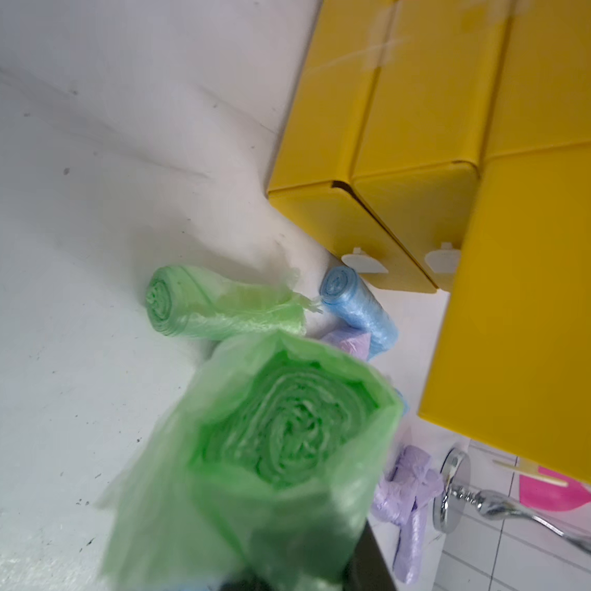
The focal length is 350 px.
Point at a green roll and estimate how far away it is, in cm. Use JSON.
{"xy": [201, 304], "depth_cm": 19.6}
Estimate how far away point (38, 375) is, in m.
0.166
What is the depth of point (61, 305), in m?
0.170
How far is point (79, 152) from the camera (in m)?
0.169
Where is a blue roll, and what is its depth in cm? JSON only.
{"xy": [347, 298], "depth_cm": 30.9}
